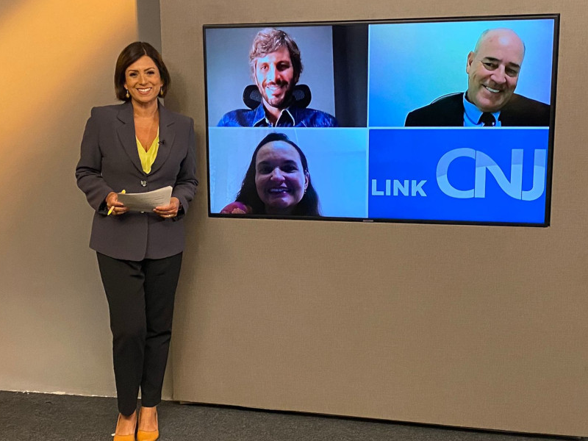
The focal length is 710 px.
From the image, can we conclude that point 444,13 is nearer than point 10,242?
Yes

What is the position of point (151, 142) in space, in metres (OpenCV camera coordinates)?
(-0.60, -0.33, 2.98)

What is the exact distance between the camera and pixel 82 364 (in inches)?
142

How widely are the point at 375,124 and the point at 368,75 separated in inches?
8.2

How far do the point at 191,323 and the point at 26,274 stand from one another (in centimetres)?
92

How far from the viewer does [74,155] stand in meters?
3.42

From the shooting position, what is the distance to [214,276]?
3294mm

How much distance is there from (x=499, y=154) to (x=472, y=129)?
0.50 ft

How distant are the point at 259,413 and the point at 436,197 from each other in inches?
52.4

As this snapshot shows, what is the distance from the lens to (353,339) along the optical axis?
3.20 meters

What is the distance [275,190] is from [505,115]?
40.4 inches

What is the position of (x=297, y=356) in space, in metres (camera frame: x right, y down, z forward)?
(0.02, 0.63, 3.28)

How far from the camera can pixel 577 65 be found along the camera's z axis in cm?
282

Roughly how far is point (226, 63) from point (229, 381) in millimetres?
1483

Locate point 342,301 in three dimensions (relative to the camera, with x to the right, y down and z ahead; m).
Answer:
(0.22, 0.37, 3.18)

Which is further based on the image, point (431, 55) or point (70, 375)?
point (70, 375)

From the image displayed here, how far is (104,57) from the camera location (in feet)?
10.9

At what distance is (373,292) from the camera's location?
3146 millimetres

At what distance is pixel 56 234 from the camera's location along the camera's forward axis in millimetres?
3504

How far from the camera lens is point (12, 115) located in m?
3.44

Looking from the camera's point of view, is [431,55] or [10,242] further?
[10,242]
